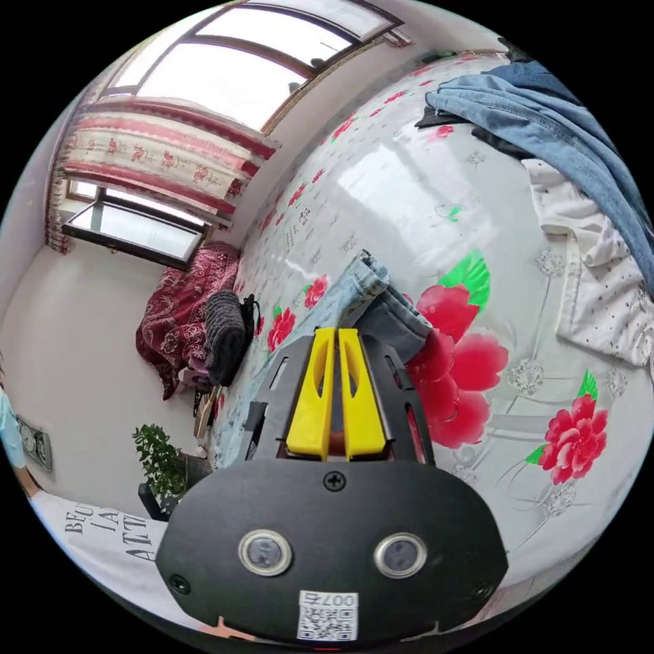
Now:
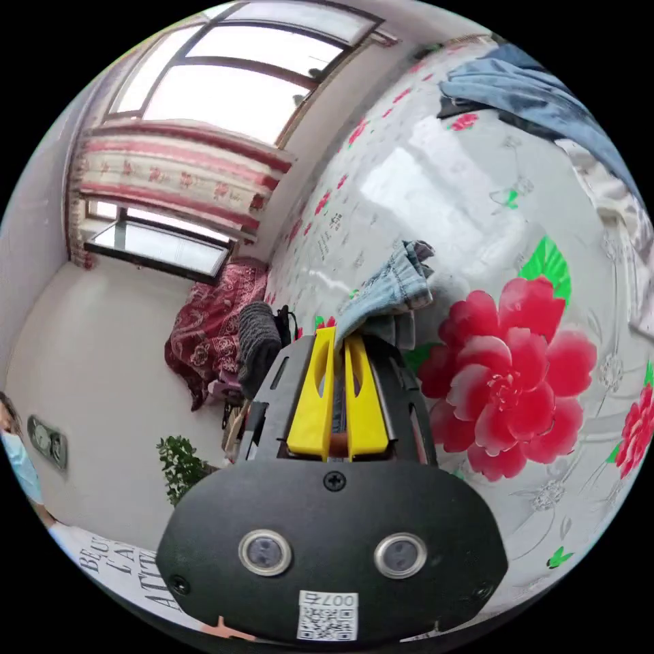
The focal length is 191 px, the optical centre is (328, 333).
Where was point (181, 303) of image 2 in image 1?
[152, 289]
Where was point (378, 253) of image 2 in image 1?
[332, 252]
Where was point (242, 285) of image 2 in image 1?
[213, 271]
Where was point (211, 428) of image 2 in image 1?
[183, 415]
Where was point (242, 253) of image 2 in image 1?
[215, 238]
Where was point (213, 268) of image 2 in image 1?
[185, 253]
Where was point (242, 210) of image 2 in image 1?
[219, 194]
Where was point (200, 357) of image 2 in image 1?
[170, 344]
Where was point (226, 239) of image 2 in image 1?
[201, 223]
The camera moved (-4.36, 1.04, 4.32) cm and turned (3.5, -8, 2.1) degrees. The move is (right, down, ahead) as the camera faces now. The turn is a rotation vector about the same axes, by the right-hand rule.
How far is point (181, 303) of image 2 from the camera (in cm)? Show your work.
Same point in image 1: (152, 289)
Lens distortion: too large to triangulate
Depth ≈ 166.3 cm
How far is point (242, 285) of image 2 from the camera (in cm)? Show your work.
Same point in image 1: (213, 271)
Lens distortion: too large to triangulate
Depth ≈ 153.4 cm
